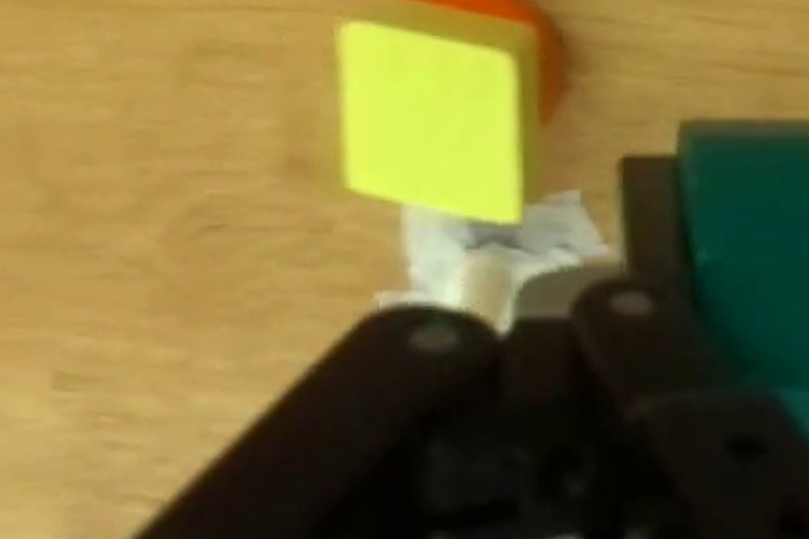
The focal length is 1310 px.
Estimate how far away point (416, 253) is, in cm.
27.3
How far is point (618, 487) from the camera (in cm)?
10.9
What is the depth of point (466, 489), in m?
0.115
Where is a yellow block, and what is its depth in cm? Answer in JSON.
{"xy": [441, 65], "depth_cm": 20.8}
